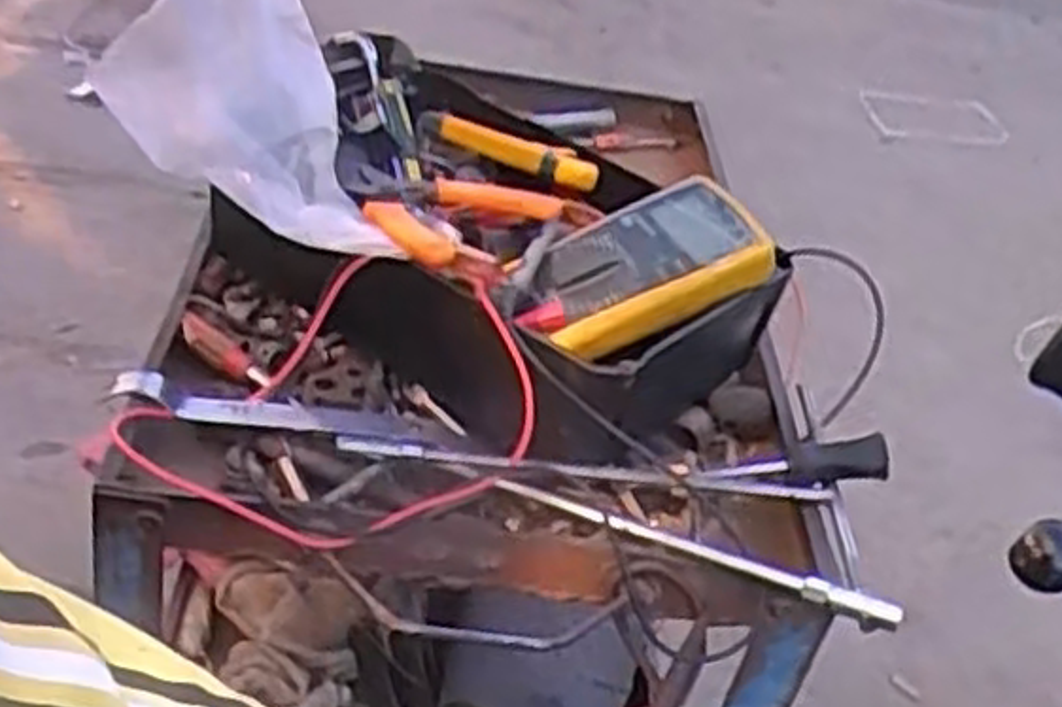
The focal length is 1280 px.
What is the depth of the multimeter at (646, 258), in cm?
77.7
